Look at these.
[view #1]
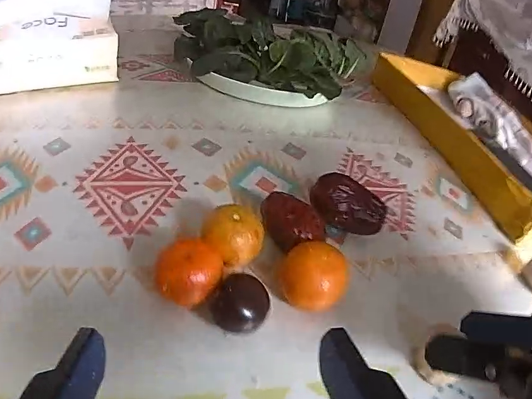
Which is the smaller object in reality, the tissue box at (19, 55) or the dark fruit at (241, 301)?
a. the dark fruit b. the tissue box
a
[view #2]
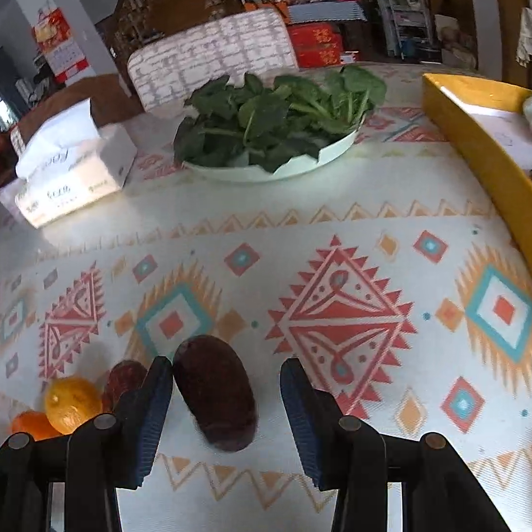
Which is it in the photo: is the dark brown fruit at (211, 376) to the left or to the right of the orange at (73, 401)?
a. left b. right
b
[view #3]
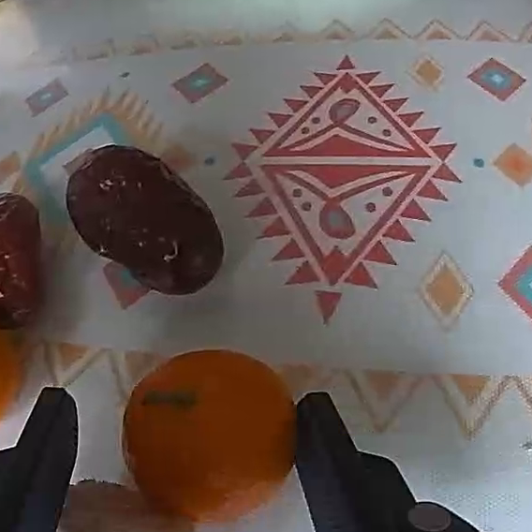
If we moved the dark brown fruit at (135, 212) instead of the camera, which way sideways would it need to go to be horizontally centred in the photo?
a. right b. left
a
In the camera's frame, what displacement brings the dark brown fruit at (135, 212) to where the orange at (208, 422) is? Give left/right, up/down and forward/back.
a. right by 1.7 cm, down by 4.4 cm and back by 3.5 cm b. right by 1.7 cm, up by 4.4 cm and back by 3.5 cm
a
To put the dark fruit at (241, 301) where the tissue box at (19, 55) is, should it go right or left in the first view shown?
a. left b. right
a
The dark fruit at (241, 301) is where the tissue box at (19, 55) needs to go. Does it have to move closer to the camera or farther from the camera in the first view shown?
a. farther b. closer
b
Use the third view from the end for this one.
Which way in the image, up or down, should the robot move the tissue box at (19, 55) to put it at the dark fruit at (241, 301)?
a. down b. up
a
